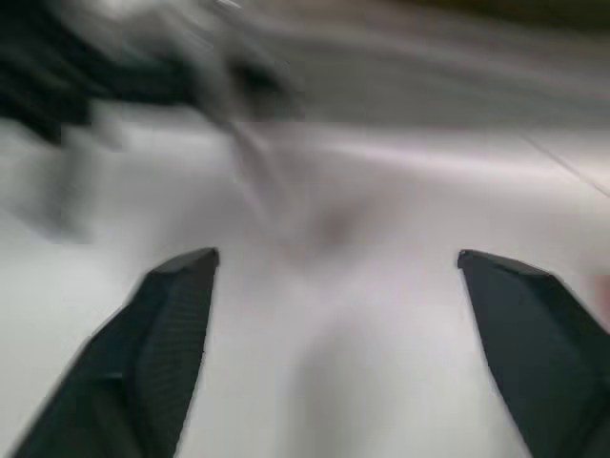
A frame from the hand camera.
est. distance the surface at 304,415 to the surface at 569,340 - 9.2 centimetres
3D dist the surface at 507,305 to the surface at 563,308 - 1.3 centimetres
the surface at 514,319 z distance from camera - 7.6 centimetres
